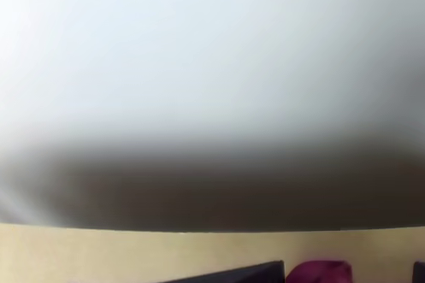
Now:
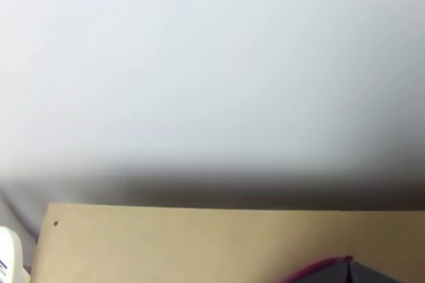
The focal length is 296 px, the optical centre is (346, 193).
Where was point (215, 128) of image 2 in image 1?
[167, 68]
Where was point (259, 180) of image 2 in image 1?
[246, 157]
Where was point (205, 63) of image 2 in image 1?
out of view
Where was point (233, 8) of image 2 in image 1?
out of view
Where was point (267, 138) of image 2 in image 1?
[260, 85]
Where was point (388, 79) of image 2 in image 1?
out of view
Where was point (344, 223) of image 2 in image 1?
[409, 251]
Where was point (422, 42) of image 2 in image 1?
out of view
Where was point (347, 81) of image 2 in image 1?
out of view
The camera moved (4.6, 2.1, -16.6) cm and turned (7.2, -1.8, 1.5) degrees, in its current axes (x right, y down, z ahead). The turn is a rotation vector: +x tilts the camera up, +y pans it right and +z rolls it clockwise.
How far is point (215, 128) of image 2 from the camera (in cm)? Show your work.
In image 1: (167, 68)
Lens distortion: too large to triangulate
Estimated depth ≈ 33.9 cm
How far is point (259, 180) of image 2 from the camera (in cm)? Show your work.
In image 1: (246, 157)
Lens distortion: too large to triangulate
Estimated depth ≈ 42.7 cm
